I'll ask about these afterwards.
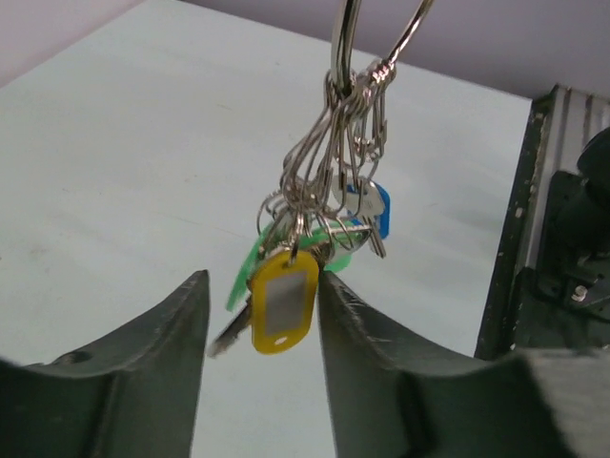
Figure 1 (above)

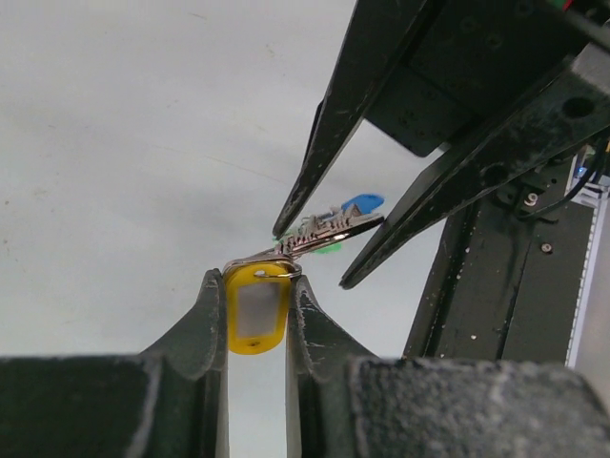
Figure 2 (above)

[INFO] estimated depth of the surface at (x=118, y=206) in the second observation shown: 437 mm
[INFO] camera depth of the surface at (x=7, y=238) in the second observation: 414 mm
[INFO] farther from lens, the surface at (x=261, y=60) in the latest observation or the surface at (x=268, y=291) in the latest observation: The surface at (x=261, y=60) in the latest observation
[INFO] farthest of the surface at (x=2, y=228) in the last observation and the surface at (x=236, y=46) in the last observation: The surface at (x=236, y=46) in the last observation
